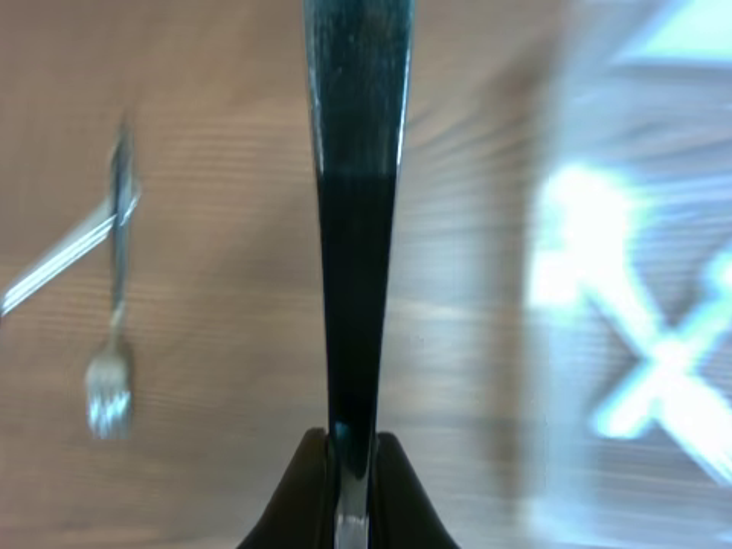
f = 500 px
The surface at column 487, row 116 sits 32 cm from the camera.
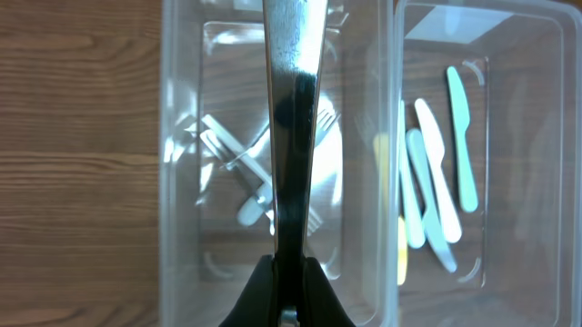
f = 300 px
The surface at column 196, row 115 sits 32 cm from the camera.
